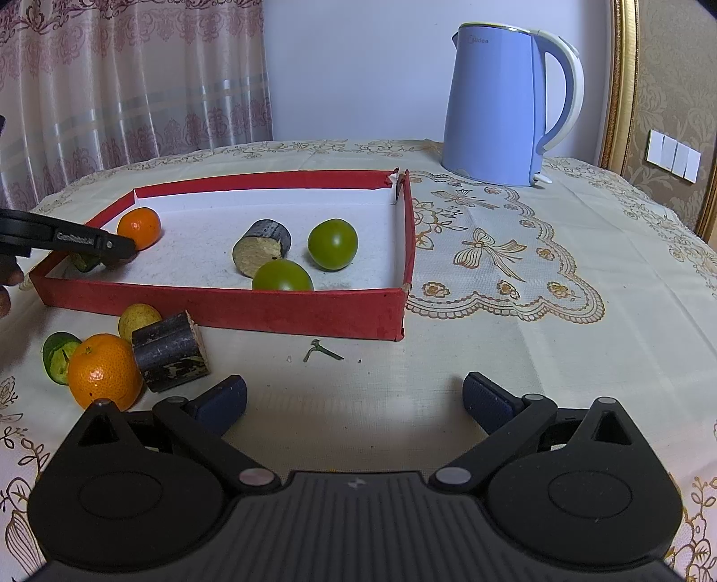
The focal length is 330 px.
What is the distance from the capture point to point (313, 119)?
1.141 metres

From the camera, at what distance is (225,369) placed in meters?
0.163

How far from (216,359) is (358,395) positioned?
7.9cm

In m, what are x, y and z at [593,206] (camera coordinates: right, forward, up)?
(0.325, 0.361, 0.126)

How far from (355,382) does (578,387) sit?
12.0cm

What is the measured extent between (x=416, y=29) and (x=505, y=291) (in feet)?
3.312

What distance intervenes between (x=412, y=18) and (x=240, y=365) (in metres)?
1.107

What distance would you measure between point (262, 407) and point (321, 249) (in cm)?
11.2

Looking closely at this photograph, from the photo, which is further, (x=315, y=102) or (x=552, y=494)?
(x=315, y=102)

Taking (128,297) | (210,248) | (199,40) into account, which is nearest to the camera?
(128,297)

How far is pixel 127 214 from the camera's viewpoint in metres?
0.251

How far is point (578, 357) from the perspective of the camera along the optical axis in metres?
0.162

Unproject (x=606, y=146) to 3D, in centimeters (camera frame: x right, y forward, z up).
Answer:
(63.2, 60.2, 38.3)

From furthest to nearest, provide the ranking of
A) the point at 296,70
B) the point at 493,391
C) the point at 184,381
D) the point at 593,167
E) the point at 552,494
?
1. the point at 296,70
2. the point at 593,167
3. the point at 184,381
4. the point at 493,391
5. the point at 552,494

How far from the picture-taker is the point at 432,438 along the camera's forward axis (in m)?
0.132

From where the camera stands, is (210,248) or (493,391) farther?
(210,248)

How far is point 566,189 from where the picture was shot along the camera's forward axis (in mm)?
410

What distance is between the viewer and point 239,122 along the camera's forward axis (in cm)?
115.7

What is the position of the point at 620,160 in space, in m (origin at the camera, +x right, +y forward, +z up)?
(0.673, 0.598, 0.350)

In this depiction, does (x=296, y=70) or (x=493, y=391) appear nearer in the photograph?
(x=493, y=391)

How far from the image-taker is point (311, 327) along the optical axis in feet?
0.580

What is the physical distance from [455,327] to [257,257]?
0.131m

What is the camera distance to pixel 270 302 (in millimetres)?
166
